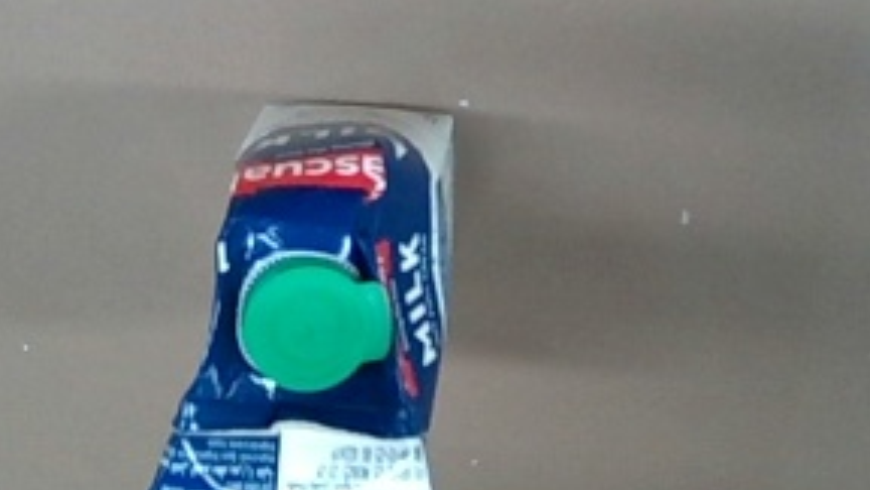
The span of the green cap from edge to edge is 4 cm.
